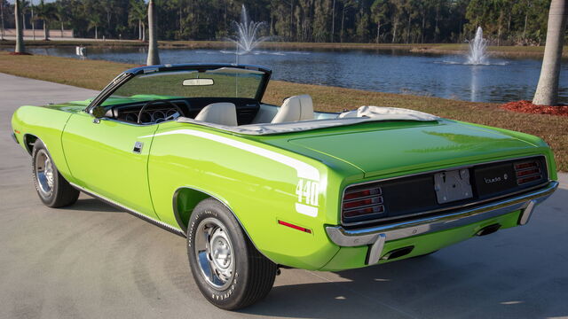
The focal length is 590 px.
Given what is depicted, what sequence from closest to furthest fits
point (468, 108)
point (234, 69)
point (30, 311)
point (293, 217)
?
point (293, 217), point (30, 311), point (234, 69), point (468, 108)

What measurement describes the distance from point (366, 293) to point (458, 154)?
3.52 ft

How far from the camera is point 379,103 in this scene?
14484 mm

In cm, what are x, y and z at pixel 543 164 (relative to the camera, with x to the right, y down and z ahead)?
(166, 3, 380)

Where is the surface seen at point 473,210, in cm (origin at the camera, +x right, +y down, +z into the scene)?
(105, 28, 329)

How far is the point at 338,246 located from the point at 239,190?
656 mm

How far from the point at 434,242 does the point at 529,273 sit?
128 cm

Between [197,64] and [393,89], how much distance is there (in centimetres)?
1678

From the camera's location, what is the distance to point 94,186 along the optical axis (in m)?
4.57

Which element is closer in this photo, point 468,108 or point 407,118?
point 407,118

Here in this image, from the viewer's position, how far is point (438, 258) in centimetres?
440

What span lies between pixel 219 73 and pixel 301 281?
2.05 m

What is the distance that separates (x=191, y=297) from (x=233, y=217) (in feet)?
2.40

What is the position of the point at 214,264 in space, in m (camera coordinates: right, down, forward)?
(-0.42, 0.63, 3.58)

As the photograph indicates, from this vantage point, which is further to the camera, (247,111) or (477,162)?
(247,111)

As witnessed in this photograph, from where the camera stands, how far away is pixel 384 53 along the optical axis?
68.8m

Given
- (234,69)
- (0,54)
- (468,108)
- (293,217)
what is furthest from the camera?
(0,54)

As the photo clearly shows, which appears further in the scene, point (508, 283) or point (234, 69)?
point (234, 69)

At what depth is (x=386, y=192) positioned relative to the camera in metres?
3.03

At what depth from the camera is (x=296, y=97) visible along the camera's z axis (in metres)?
4.47

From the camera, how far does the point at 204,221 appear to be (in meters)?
3.51

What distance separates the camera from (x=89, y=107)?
470 cm

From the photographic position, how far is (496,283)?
12.8 feet
